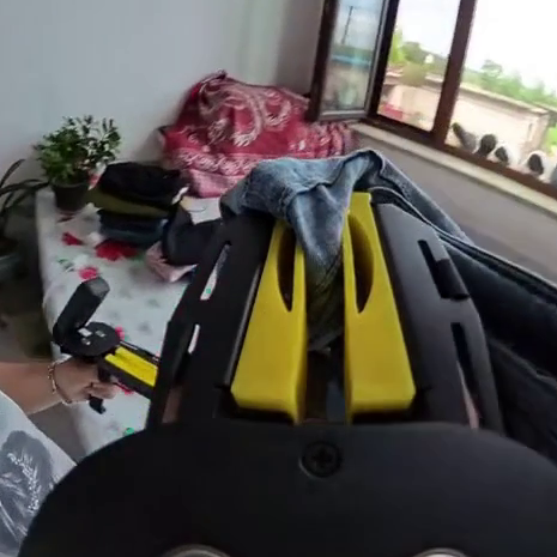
Q1. What distance is the surface at [391, 322] from the camera at? Roughly is fine.
A1. 7 cm.

Q2. Quick one: depth of the surface at [240, 480]? Roughly is fine.
A2. 5 cm.

Q3. Camera distance of the surface at [381, 347]? Roughly is fine.
A3. 7 cm.

Q4. The surface at [377, 316] is less than 3.1 cm from camera, true? (yes/no)
A4. No.

